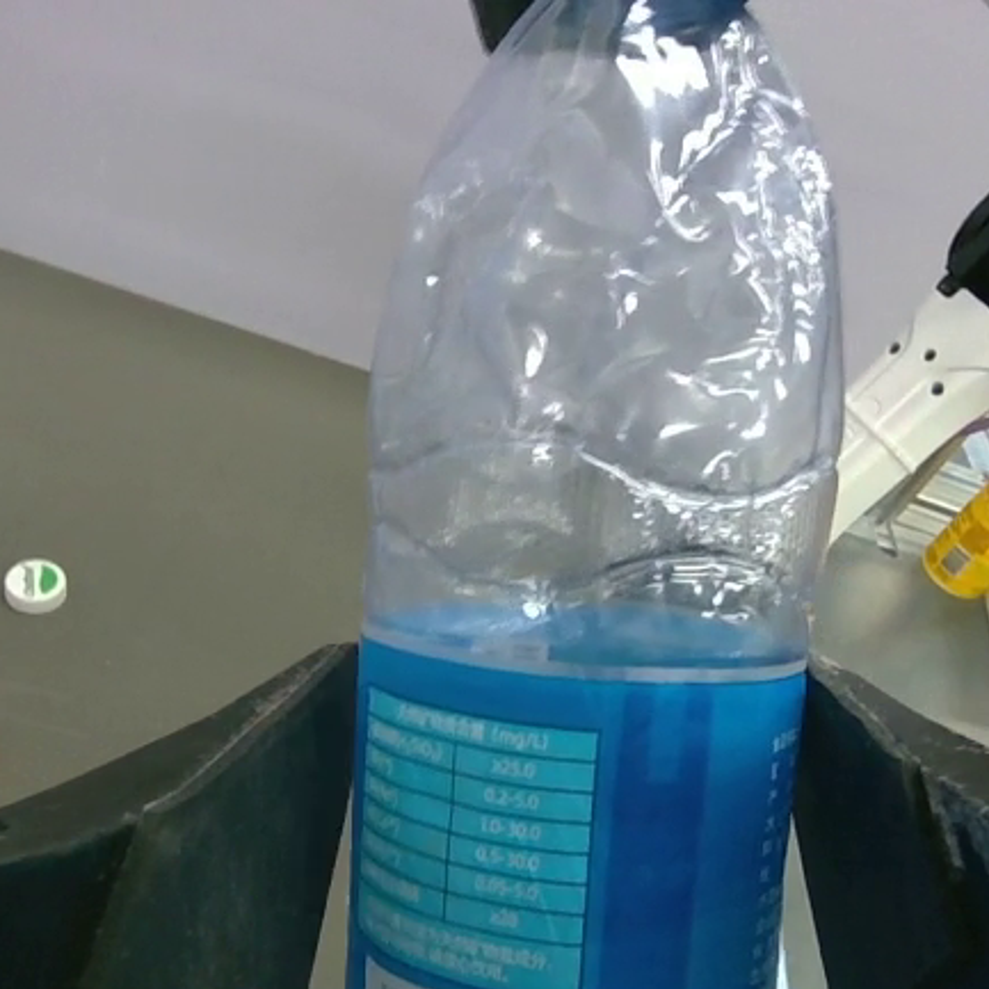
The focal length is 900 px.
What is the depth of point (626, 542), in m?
0.105
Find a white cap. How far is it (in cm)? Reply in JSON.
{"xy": [35, 583], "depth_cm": 52.3}
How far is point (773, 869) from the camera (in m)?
0.115
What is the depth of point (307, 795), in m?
0.120
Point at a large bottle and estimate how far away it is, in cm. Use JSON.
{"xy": [608, 389], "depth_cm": 10.5}
